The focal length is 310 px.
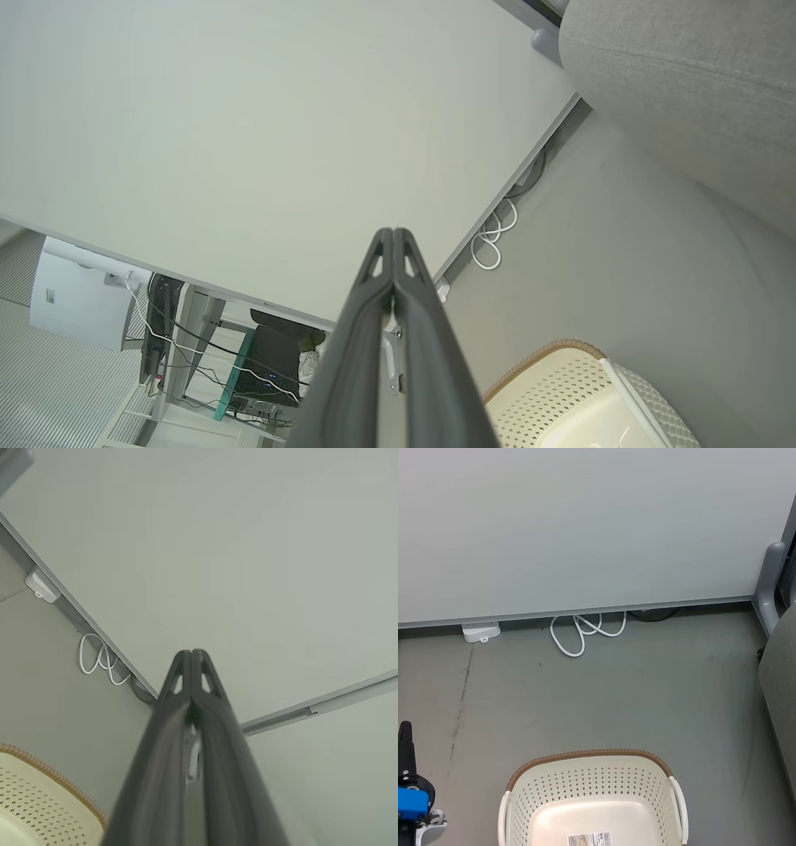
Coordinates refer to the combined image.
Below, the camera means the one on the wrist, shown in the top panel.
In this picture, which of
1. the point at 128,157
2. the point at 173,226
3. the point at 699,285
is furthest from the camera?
the point at 173,226

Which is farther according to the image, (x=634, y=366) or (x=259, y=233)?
(x=259, y=233)

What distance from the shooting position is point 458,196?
2.604 ft

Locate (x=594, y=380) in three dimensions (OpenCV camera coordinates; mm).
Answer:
(298, 235, 442)

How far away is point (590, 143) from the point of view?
0.679 m

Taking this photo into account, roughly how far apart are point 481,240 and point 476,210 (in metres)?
0.141

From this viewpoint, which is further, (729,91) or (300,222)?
(300,222)

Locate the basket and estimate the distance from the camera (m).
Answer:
(571,398), 0.470 m

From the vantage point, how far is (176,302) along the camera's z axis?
1.061 m

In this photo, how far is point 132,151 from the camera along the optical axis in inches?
26.45

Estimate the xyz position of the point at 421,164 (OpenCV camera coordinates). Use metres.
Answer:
(0.064, -0.143, 0.738)

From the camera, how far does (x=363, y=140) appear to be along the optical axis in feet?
2.290

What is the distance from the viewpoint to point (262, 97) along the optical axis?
0.633m

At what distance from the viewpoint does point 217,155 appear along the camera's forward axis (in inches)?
27.26

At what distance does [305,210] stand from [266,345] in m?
1.524

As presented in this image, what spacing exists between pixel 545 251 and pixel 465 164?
0.905 ft

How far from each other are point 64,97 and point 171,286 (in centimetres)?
64.2

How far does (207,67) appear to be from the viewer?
1.951ft
